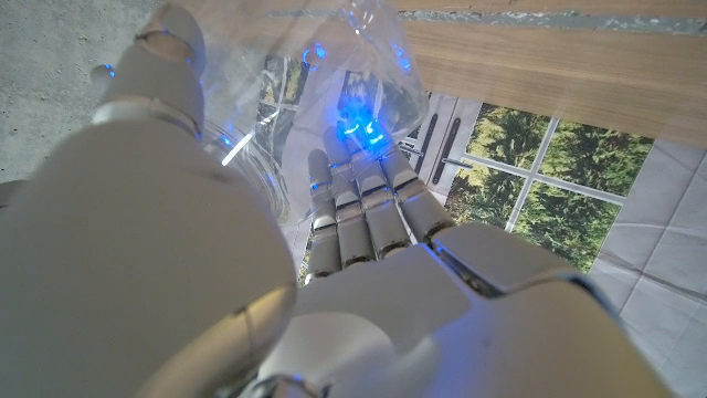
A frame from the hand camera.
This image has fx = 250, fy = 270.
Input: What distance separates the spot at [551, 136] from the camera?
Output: In camera coordinates, the spot at [551, 136] has a depth of 0.399 metres.
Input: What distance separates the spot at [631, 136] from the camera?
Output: In camera coordinates, the spot at [631, 136] has a depth of 0.351 metres.
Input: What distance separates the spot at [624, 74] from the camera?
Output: In camera coordinates, the spot at [624, 74] has a depth of 0.228 metres.
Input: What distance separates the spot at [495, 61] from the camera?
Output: In camera coordinates, the spot at [495, 61] has a depth of 0.289 metres.
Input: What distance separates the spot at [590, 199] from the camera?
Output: In camera coordinates, the spot at [590, 199] has a depth of 0.373 metres.
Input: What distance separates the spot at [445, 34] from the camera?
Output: In camera coordinates, the spot at [445, 34] has a depth of 0.274 metres.
